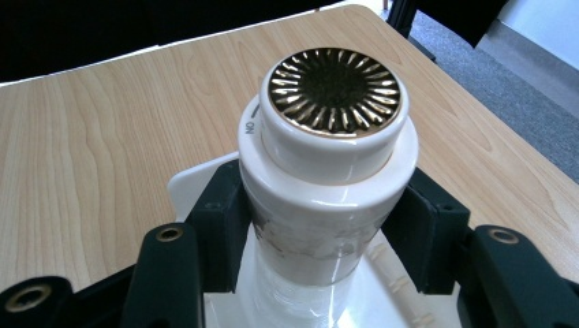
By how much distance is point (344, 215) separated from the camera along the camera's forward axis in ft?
0.21

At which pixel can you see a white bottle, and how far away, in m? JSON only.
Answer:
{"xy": [331, 185], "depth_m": 0.065}

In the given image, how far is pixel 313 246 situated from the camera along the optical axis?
7.6cm

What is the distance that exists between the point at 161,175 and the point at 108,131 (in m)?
0.08

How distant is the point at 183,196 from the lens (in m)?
0.16

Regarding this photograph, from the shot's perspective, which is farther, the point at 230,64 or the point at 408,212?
the point at 230,64

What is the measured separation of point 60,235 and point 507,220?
35.9 centimetres

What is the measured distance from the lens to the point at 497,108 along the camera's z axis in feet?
4.09

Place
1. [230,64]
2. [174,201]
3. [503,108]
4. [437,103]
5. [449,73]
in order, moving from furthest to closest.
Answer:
[449,73] → [503,108] → [230,64] → [437,103] → [174,201]

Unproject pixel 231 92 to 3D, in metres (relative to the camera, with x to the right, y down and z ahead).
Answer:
(-0.063, -0.079, 0.327)

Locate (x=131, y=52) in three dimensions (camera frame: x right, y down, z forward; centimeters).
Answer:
(-55.9, -39.5, 105.0)

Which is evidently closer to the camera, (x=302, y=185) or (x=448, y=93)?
(x=302, y=185)

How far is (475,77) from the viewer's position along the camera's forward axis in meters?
1.36

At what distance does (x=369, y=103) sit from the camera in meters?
0.06

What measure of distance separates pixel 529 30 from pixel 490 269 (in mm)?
1820

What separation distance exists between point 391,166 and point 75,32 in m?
1.18

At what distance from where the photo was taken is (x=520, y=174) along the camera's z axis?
0.888 ft

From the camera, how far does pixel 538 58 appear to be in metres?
1.34
